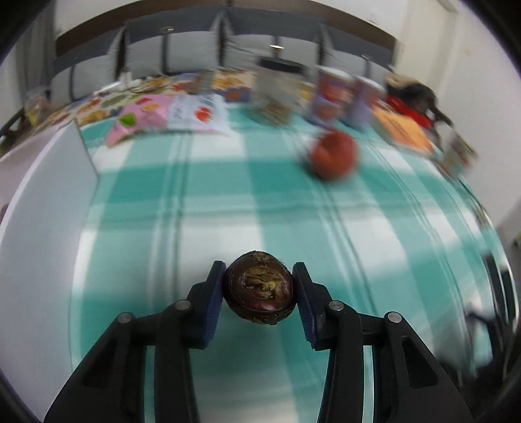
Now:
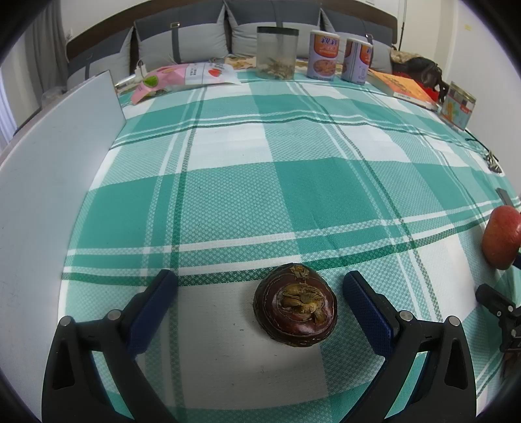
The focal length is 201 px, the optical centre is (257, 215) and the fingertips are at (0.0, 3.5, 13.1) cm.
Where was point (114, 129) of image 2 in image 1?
[86, 193]
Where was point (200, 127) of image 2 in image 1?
[186, 215]
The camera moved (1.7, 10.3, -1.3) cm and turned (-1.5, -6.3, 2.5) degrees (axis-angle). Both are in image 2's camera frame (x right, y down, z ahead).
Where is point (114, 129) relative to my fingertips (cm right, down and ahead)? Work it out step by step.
Same point in image 1: (86, 193)
Lens distortion: too large to triangulate
Depth by eye ≈ 21.3 cm
Right of the camera ≈ -20.4 cm
Down from the camera ≈ -12.2 cm
From the fingertips = (right, down, depth) − fingertips = (-20.4, -12.2, 21.3) − (0.0, 3.5, 13.1) = (-20.4, -15.7, 8.2) cm
Would the fingertips close on that exact spot? no
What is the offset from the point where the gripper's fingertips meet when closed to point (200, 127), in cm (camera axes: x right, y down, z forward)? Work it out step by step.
Same point in image 1: (186, 215)
Lens distortion: too large to triangulate
Depth by eye ≈ 21.2 cm
Right of the camera ≈ -6.7 cm
Down from the camera ≈ -10.2 cm
From the fingertips = (right, down, depth) − fingertips = (-6.7, -10.2, 21.2) − (0.0, 3.5, 13.1) = (-6.7, -13.7, 8.1) cm
Would the fingertips close on that exact spot? no
